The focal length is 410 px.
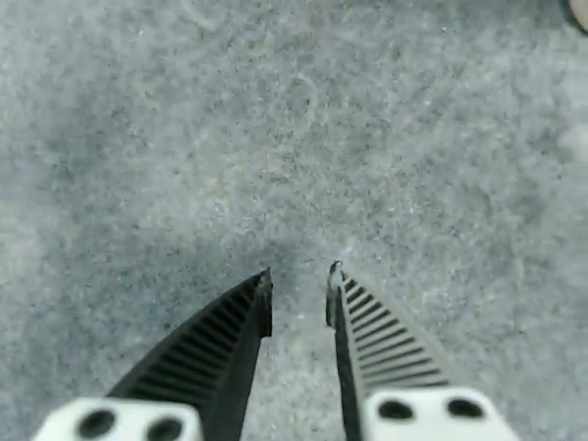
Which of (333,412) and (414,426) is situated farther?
(333,412)

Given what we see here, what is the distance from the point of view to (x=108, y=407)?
0.244 ft

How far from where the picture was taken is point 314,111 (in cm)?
14.9

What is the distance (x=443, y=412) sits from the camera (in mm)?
73

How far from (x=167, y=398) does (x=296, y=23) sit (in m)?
0.128

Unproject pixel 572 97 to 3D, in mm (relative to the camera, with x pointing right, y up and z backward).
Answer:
(88, 38, -131)

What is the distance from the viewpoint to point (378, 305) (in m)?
0.108

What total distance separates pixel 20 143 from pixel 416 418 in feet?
0.612

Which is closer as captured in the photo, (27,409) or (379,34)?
(379,34)

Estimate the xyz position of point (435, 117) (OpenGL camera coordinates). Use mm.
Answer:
(48, 35, -140)

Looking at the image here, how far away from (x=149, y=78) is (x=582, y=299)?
6.77 inches

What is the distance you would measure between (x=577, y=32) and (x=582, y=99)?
0.021 m

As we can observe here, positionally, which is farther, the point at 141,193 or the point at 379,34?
the point at 141,193

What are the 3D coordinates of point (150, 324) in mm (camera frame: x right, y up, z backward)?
(-57, -42, -166)

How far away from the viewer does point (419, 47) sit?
14.1cm

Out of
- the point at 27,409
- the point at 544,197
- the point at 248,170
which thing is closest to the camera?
the point at 544,197

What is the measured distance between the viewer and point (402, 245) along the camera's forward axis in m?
0.144

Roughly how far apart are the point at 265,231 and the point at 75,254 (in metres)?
0.083

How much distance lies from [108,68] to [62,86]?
23mm

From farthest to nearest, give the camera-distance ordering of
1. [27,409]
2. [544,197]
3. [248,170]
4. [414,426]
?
[27,409] → [248,170] → [544,197] → [414,426]

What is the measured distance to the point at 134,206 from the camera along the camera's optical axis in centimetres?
16.6

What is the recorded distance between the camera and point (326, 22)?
0.483 ft

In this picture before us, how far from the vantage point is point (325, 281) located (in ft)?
0.492
